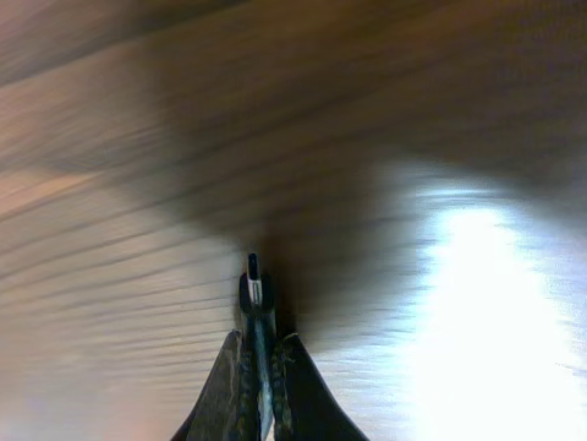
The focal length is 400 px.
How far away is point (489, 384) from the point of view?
8.8cm

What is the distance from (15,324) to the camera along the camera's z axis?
0.12 meters

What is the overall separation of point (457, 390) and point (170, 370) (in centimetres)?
7.5

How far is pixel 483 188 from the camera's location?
6.3 centimetres

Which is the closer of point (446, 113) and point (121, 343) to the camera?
point (446, 113)

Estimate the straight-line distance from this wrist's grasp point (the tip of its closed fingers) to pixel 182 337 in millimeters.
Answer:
21

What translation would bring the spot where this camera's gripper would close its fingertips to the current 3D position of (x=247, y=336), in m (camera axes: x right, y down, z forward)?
(-0.001, -0.010, -0.010)

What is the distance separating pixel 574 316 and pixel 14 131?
110 millimetres

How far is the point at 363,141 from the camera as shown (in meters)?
0.06

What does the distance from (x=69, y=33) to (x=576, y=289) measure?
94 millimetres

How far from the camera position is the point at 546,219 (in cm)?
6.5

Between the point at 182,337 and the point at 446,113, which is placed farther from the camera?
the point at 182,337

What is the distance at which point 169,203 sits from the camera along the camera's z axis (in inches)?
3.03

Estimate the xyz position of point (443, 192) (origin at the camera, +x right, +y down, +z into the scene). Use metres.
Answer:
(0.023, -0.004, 0.065)

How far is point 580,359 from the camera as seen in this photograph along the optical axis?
79 mm

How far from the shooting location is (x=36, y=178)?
80 mm

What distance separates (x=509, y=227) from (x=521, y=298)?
16 mm

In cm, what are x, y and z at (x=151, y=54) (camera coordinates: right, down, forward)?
(-2.3, -2.6, 6.1)

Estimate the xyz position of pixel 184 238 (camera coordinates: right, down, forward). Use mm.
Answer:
(-23, 4, 81)

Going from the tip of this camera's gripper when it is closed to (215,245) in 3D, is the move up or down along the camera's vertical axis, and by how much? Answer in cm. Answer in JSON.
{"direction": "up", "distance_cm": 2.9}

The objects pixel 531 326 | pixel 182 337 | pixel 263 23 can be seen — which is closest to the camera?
pixel 263 23

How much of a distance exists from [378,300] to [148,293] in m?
0.05

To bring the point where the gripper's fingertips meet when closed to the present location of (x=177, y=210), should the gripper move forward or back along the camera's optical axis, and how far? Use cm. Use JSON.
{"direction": "back", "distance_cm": 1.7}

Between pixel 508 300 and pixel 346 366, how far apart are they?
0.125 feet

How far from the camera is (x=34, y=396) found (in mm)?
144

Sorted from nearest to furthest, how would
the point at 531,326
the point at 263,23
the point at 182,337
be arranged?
the point at 263,23, the point at 531,326, the point at 182,337
